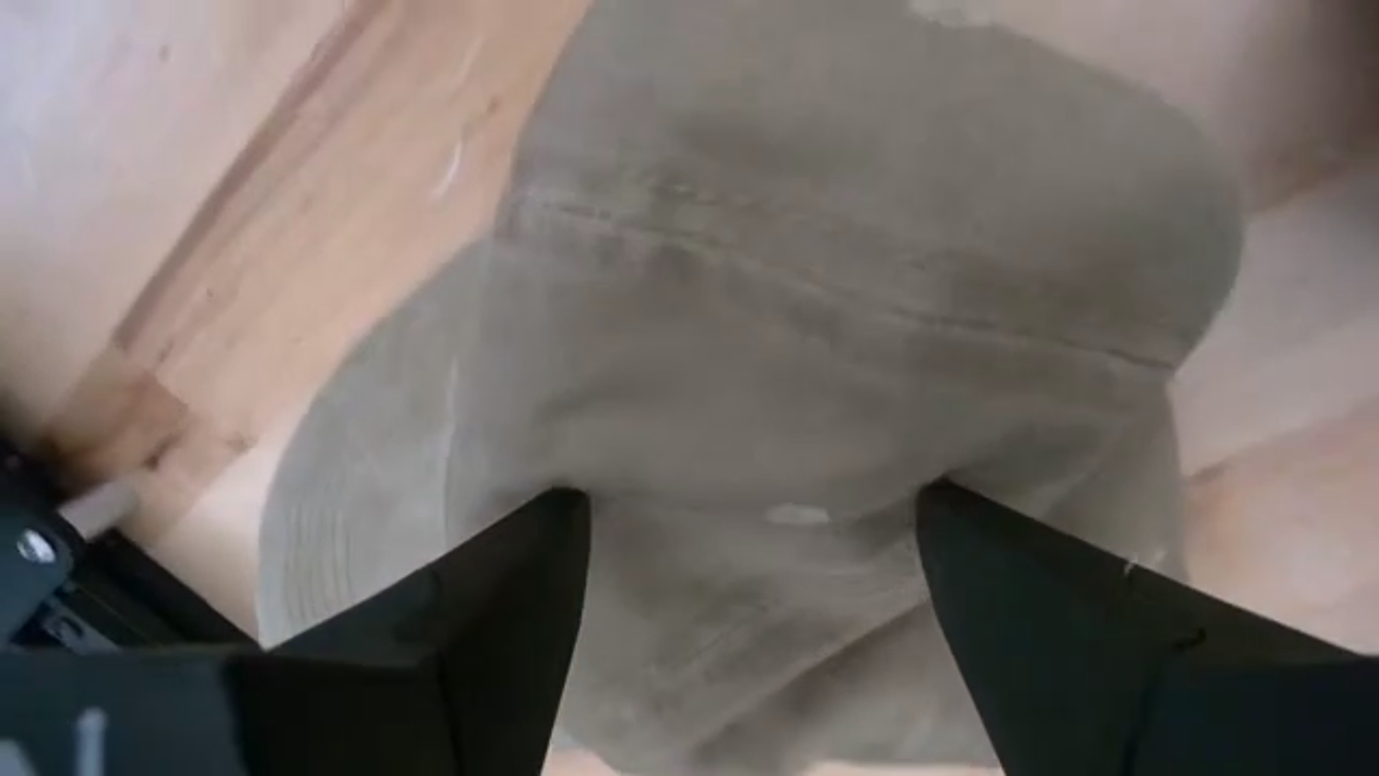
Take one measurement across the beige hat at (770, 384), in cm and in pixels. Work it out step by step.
Real span ≈ 17.4 cm
Opposite edges: (448, 266), (1170, 532)
Apparent span = √((1170 − 448)² + (532 − 266)²) = 769 px
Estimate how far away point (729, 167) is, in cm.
11.9
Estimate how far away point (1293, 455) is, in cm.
14.9
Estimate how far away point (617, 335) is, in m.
0.126
